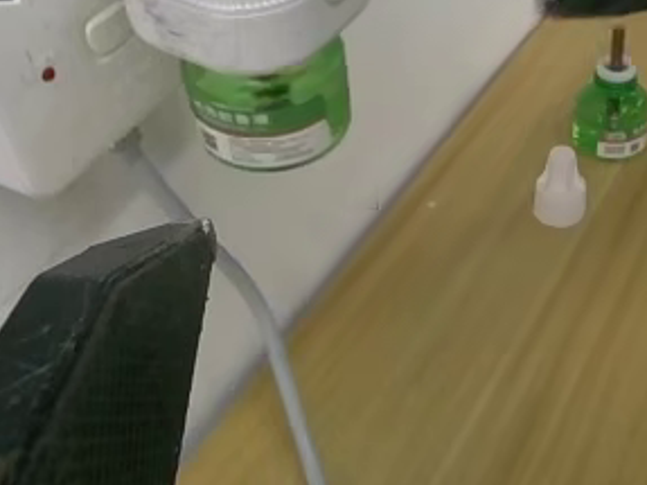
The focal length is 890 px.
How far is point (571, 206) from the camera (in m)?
0.47
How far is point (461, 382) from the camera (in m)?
0.41
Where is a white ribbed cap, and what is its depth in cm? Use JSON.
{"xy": [557, 206], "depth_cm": 46.8}
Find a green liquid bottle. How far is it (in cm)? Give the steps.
Pixel: (278, 118)
Edge pixels: (200, 122), (348, 96)
Size in the image = √((348 - 200)² + (122 - 96)²) = 150 px
Real size ≈ 3.9 cm
Depth = focal length · real size / size in the image = 890 · 3.9 / 150 = 23.1 cm
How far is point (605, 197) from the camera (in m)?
0.49
